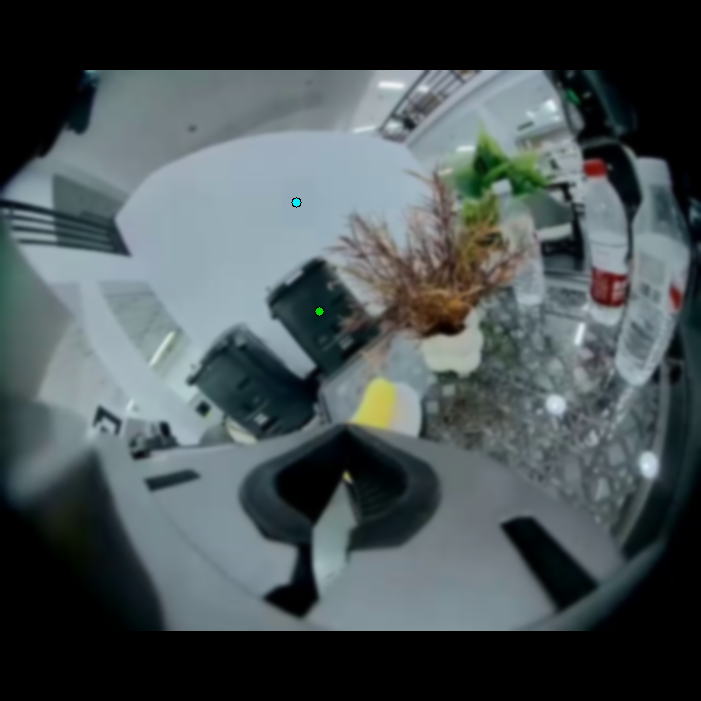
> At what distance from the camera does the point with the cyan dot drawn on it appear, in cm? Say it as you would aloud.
one hundred thirty-four centimetres
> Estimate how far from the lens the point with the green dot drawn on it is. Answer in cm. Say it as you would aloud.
one hundred thirteen centimetres
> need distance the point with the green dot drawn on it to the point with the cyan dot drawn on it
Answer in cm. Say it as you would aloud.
one hundred thirty-one centimetres
